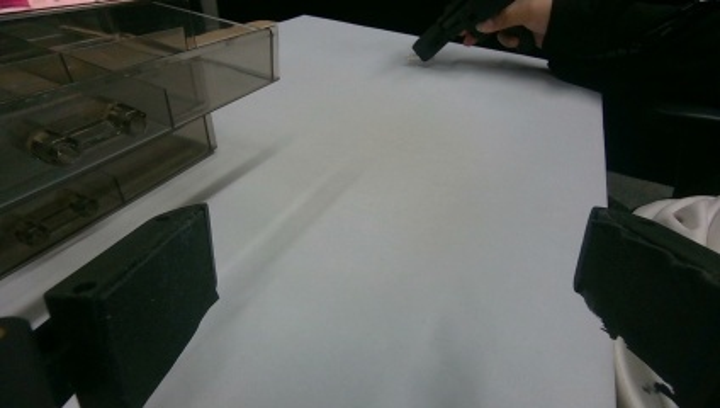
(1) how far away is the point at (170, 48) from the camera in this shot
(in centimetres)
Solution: Roughly 22.0 centimetres
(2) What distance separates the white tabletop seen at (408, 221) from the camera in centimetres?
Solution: Roughly 23.2 centimetres
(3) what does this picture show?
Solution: it's a gripper's view over a mostly bare white table, with clear plastic drawers on one side and a hand holding something black at the far end.
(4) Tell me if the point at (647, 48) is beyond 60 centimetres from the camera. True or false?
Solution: False
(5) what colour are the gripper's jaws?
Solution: the jaws are black.
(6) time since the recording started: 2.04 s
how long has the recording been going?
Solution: 2.04 seconds
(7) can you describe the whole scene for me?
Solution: two dark gripper jaws reach in from the sides over a white tabletop that's mostly empty. a see-through drawer unit stands on the left with one drawer pulled out further than the one below. at the far end, someone in dark sleeves is holding a black object over the table.
